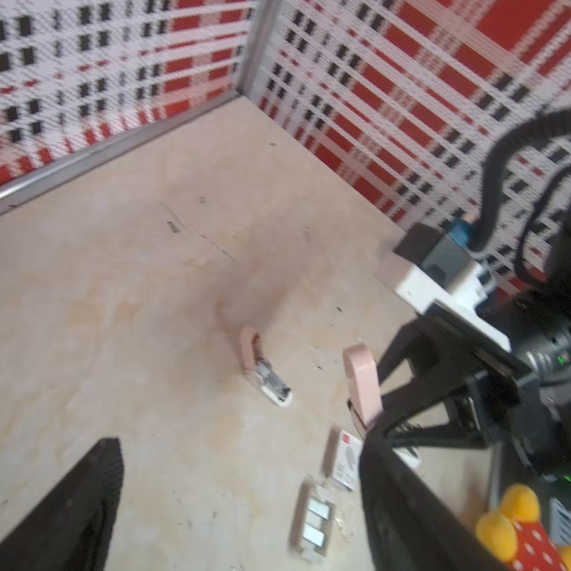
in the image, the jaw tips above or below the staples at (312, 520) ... above
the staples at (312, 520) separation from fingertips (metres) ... 0.364
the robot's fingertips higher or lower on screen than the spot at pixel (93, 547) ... higher
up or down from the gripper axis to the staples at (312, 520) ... down
